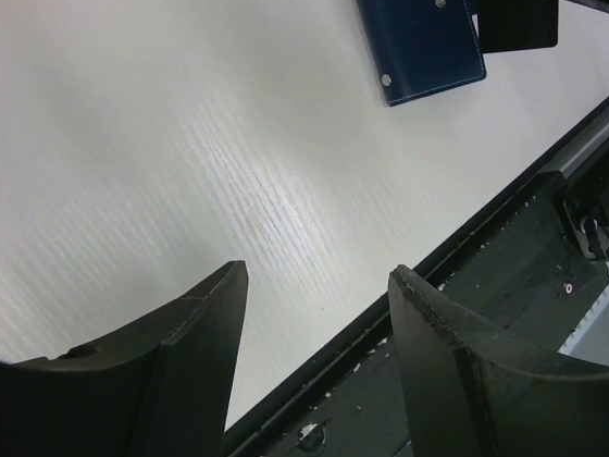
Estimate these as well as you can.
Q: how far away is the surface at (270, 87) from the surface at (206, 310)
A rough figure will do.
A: ~151 mm
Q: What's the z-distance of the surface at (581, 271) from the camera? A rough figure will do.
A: ~337 mm
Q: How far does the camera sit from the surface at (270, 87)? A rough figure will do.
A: ~219 mm
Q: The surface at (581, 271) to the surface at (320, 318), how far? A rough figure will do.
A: ~238 mm
